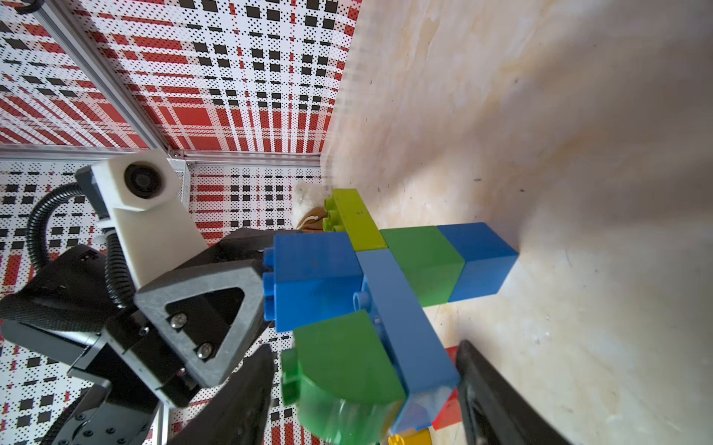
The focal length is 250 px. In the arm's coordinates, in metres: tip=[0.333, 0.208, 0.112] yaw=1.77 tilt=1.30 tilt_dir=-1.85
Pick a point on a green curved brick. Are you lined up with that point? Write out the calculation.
Green curved brick: pixel (340, 379)
Where the gripper would land if lowered vertically: (557, 327)
Gap right in the image ≈ 0.017 m (measured parallel to the ground, though from here the point appears left of the landing spot)
Gap up in the image ≈ 0.006 m (measured parallel to the ground, though from here the point appears below the landing spot)
Image right, in the arm's axes = (cos(yaw), sin(yaw)) = (cos(1.77), sin(1.77)) = (-0.198, 0.980)
Image up, in the arm's axes = (-sin(yaw), cos(yaw)) = (-0.980, -0.198)
Move = gap right × image right + gap up × image up = 0.017 × (-0.198, 0.980) + 0.006 × (-0.980, -0.198) = (-0.009, 0.015) m
New position = tip + move = (0.333, 0.208) + (-0.009, 0.015) = (0.324, 0.223) m
Distance to move = √((-0.009)² + 0.015²) = 0.017 m
Lined up (within 0.02 m)? 0.017 < 0.02, so yes
